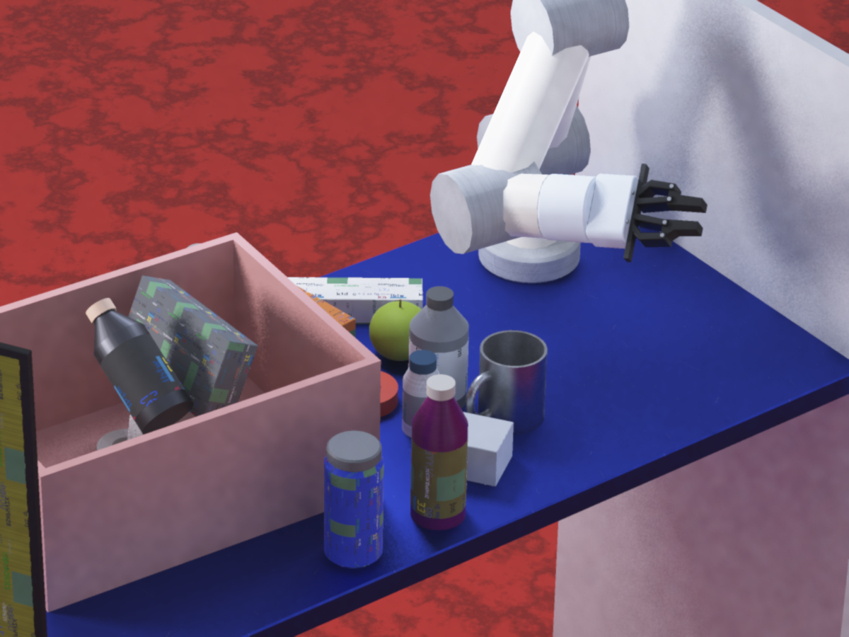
Relative to the camera, the point at [644, 504] sits at a depth of 4.32 m.
Relative to the camera, the point at [494, 553] sits at a depth of 4.79 m.
Relative to the camera, the point at [742, 630] sits at a depth of 4.23 m.
